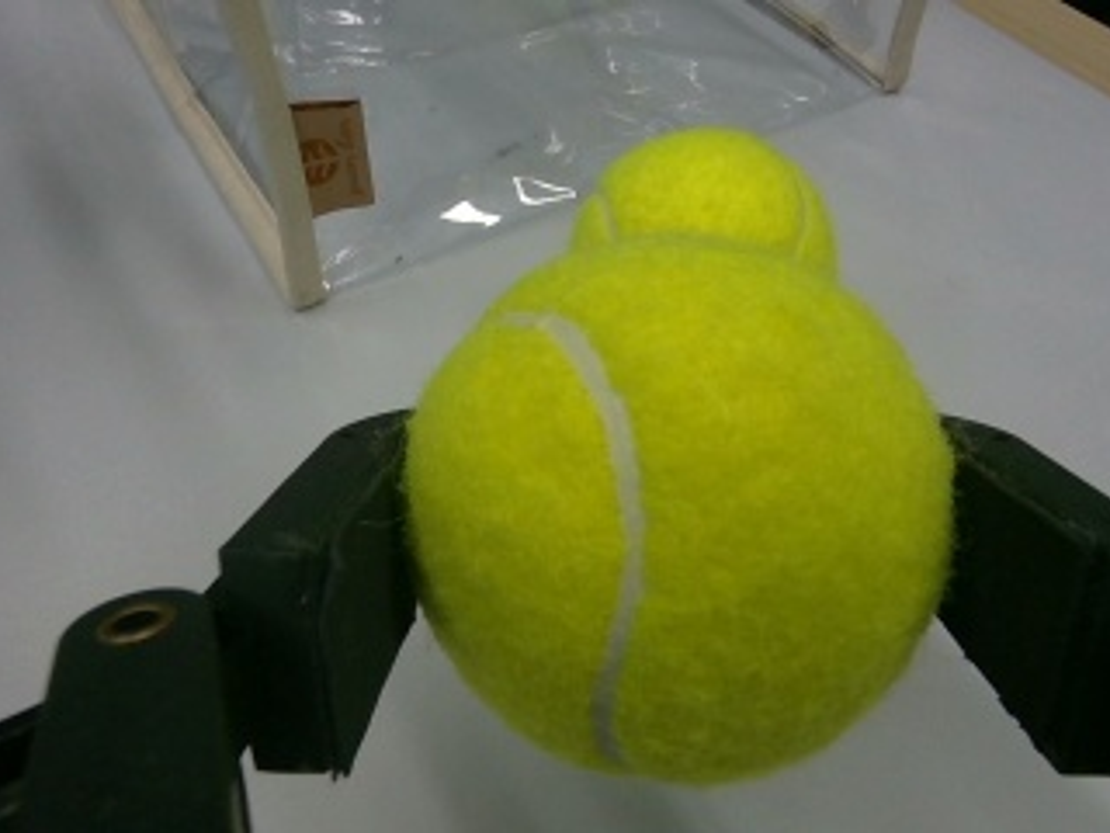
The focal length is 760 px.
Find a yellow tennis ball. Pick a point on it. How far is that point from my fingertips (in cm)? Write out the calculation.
Where the fingertips would meet: pixel (661, 473), depth ≈ 11.2 cm
Yellow tennis ball: pixel (678, 470), depth ≈ 5.6 cm
Ahead = object depth - fingertip depth = 5.6 - 11.2 = -5.6 cm
Right of the fingertips ≈ -0.3 cm
Down from the fingertips ≈ -0.4 cm
Straight-line distance = √(ahead² + right² + down²) = √((-5.6)² + (-0.3)² + (-0.4)²) = 5.6 cm
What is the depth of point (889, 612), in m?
0.062
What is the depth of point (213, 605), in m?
0.064
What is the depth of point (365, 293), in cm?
22.5
